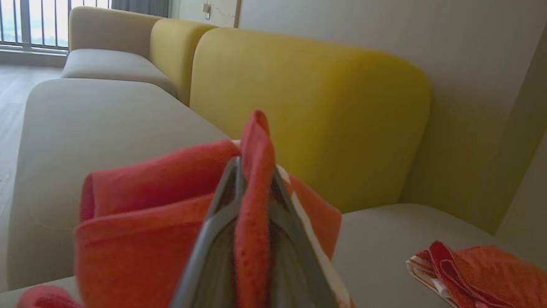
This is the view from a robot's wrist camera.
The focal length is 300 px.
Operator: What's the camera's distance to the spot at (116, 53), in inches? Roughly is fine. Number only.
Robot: 85
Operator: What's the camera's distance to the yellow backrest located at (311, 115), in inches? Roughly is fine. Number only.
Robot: 30
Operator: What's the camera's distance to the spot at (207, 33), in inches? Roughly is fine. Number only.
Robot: 58
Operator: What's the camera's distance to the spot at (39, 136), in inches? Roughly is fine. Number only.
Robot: 28
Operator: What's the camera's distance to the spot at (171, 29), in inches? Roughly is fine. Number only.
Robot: 76
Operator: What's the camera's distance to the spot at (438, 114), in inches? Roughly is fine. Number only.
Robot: 32
